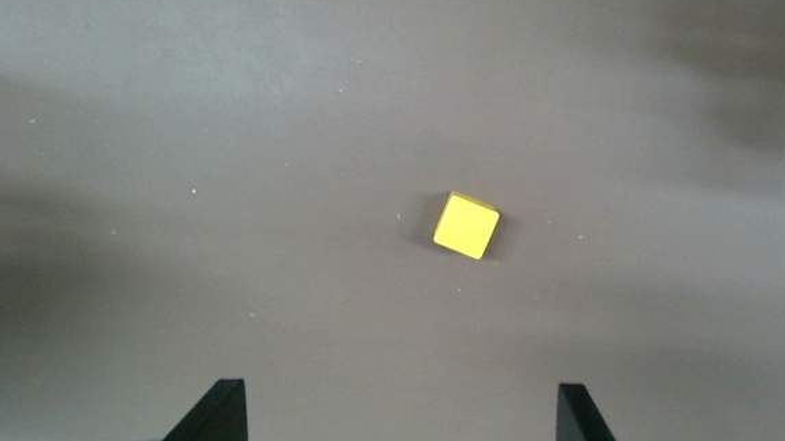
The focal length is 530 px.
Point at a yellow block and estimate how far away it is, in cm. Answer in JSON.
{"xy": [466, 225], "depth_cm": 51.0}
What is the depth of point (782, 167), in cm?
53.8
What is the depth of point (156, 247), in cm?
57.2
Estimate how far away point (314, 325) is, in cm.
57.5
